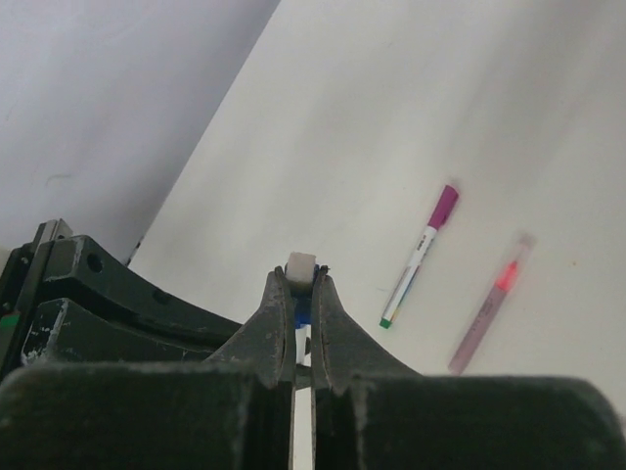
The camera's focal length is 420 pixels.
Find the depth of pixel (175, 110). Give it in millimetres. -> Around 660 mm
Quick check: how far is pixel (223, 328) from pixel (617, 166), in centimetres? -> Around 31.6 cm
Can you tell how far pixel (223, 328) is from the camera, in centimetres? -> Around 18.8 cm
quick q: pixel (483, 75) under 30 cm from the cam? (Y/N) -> N
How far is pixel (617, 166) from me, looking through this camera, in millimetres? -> Around 319 mm
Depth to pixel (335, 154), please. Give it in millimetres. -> Around 470 mm
